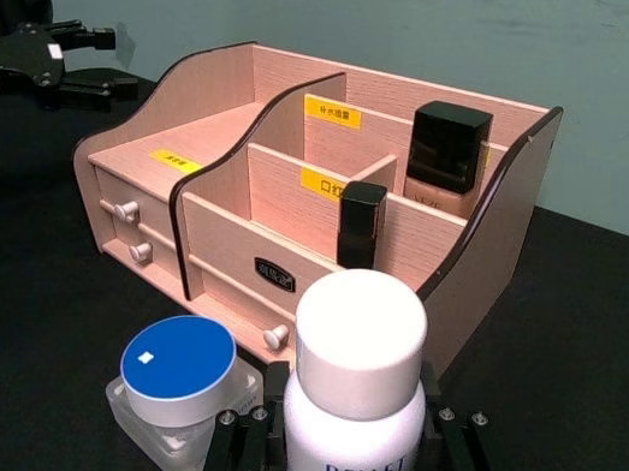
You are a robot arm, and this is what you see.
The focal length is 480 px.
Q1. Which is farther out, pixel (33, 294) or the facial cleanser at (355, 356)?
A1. Pixel (33, 294), it's more distant.

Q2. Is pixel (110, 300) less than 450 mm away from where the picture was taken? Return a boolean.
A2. true

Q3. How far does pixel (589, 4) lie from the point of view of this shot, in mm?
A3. Depth: 378 mm.

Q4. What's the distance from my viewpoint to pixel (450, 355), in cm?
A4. Looks like 28.8 cm.

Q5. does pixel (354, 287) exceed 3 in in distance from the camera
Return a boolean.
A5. true

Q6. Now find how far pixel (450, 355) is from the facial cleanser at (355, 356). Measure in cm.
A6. Around 19.5 cm.

